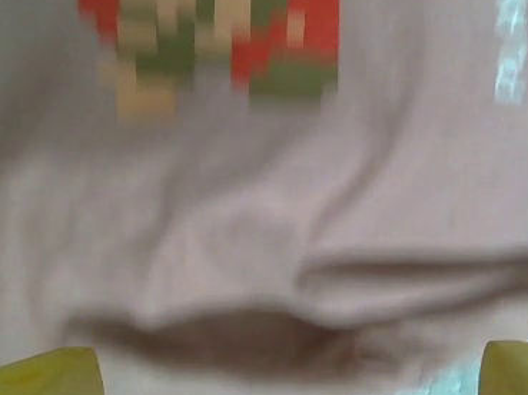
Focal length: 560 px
### Along the approach vector, what's the offset from the TCP to the pink t-shirt at x=246, y=307? Report lengths in millimeters. Answer in a sentence.
The axial distance from the jaws to the pink t-shirt at x=246, y=307 is 97 millimeters.

### Side offset from my fingertips to the pink t-shirt at x=246, y=307? Report lengths in millimeters. Answer in a sentence.
For the fingers to line up with the pink t-shirt at x=246, y=307, the hand should shift 15 millimeters to the left.

